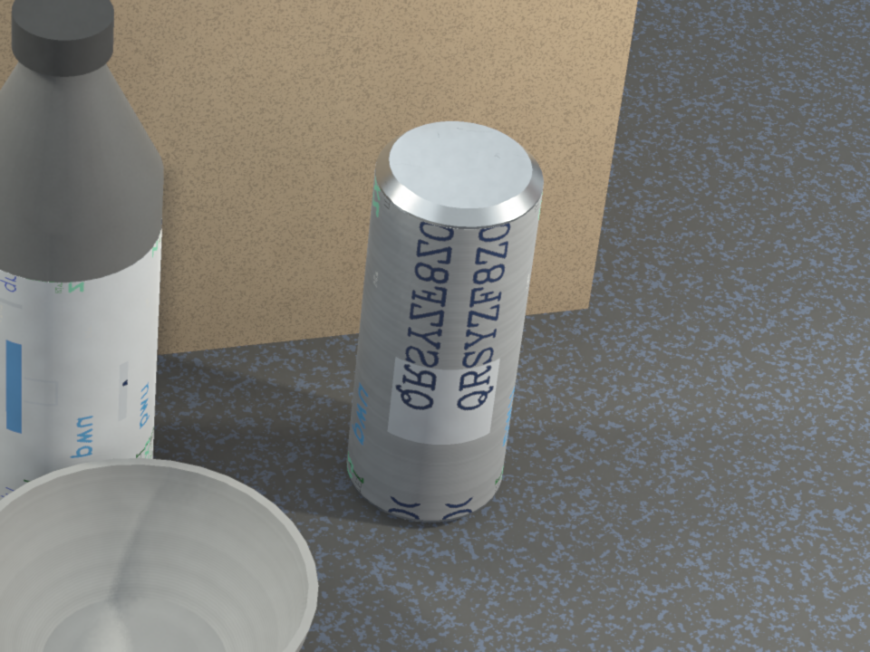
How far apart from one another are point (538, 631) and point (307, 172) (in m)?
0.178

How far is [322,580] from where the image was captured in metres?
0.980

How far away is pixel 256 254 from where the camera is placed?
1041 millimetres

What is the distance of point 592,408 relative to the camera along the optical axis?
1.058 meters

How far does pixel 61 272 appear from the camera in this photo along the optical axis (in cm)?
90.3

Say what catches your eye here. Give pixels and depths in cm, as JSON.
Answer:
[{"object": "bottle", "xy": [74, 250], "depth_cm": 89.8}]

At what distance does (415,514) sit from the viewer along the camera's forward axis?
3.274 feet

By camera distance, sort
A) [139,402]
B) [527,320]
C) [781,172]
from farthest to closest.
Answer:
[781,172], [527,320], [139,402]

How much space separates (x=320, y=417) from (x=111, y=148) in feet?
0.589

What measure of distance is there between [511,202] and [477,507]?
0.418 ft

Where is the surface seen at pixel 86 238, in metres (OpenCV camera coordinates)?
(-0.104, -0.026, 0.896)

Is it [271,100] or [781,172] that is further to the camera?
[781,172]

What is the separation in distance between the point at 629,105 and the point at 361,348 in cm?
26.3

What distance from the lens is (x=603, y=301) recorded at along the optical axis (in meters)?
1.104

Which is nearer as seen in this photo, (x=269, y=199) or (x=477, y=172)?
(x=477, y=172)

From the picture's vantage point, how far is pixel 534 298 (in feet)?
3.575

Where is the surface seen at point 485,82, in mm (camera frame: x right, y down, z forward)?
(17, -83, 1018)

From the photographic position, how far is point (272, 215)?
103.1 centimetres
